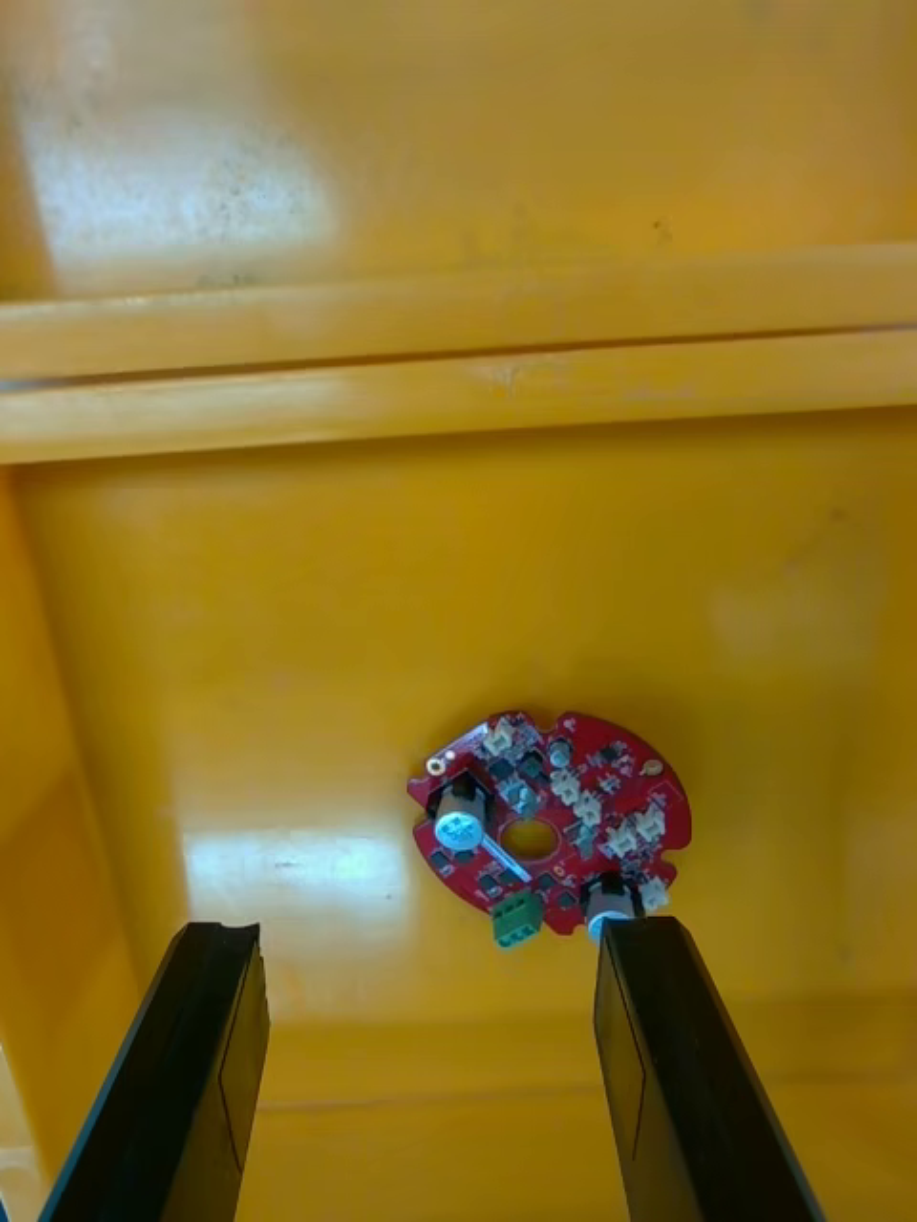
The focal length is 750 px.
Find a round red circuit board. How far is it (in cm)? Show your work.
Location: (547, 827)
Edges: (421, 822), (690, 822)
Apparent size = 690 − 421 = 269 px
Physical size ≈ 8.9 cm
Depth = focal length × physical size / apparent size = 750 × 8.9 / 269 = 24.8 cm
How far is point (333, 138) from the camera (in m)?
0.20
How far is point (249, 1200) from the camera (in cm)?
27.2
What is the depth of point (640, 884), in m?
0.26
